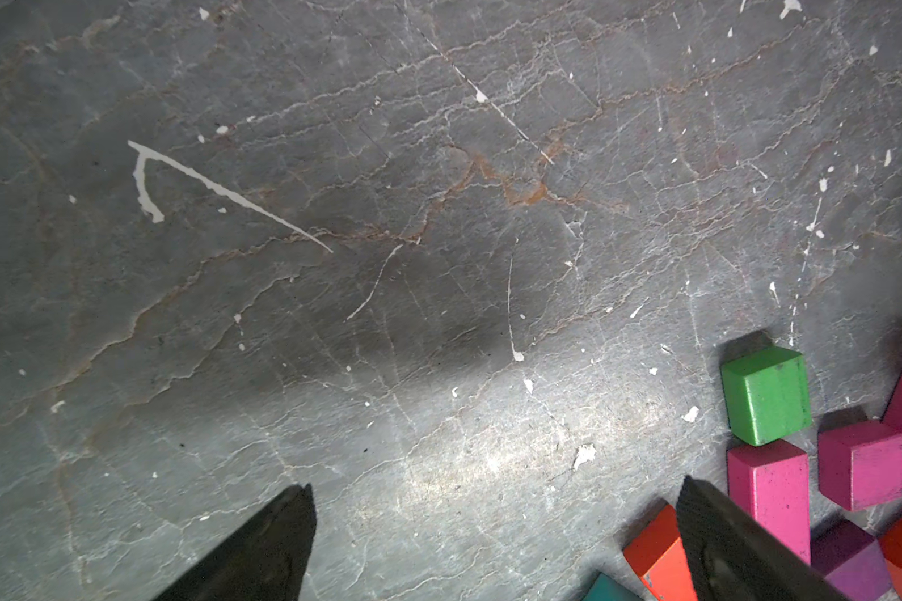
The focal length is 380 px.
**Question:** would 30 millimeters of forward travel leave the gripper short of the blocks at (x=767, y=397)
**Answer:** Yes

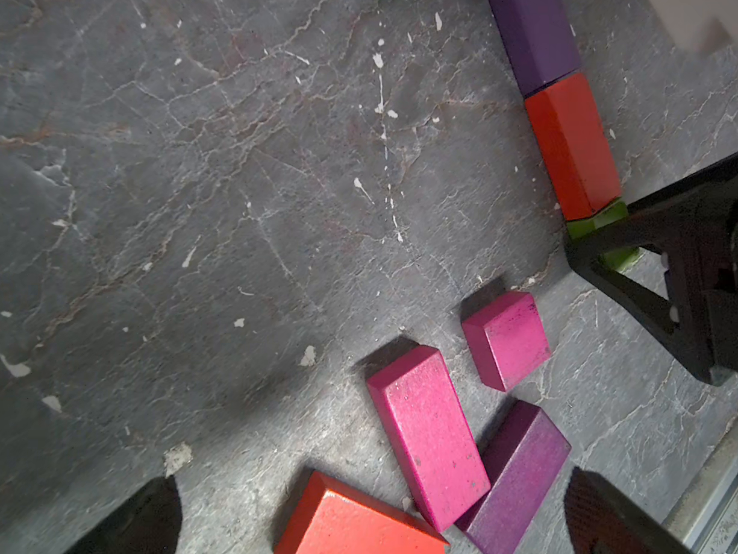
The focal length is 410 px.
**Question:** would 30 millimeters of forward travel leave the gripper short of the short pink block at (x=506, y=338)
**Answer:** Yes

